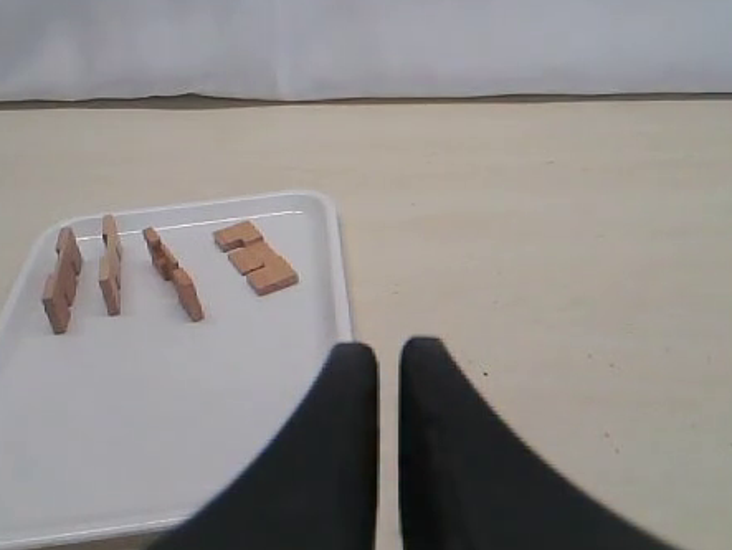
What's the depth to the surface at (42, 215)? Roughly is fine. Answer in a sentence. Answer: It's about 57 cm away.
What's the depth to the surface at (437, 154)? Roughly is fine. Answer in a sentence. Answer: It's about 61 cm away.
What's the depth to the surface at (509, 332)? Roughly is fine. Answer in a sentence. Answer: It's about 43 cm away.
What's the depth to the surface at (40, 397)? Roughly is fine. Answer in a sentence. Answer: It's about 42 cm away.
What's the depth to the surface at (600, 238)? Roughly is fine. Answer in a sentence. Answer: It's about 50 cm away.
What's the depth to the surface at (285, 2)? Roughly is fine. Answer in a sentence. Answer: It's about 63 cm away.
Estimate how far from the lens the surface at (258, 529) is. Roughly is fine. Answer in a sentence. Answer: Its depth is about 7 cm.
